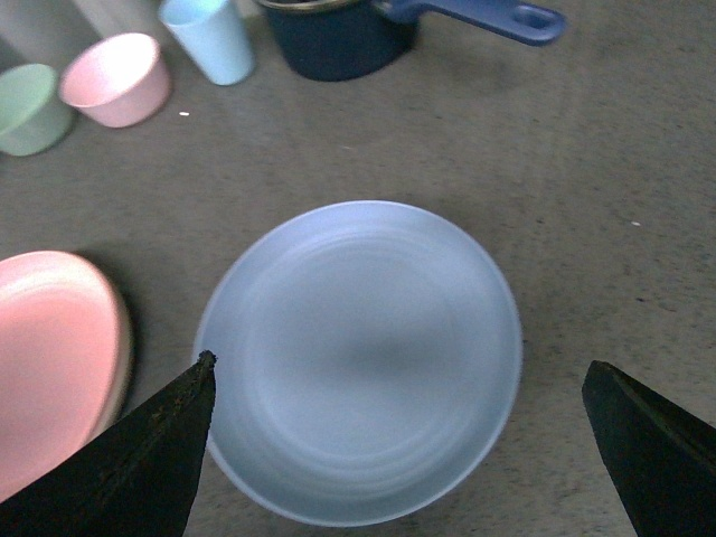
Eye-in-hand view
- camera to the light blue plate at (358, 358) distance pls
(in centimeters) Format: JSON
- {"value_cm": 30.7}
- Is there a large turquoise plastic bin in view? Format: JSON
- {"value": false}
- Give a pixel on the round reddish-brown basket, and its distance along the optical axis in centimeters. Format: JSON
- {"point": null, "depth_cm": null}
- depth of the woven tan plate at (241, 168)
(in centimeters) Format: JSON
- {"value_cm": null}
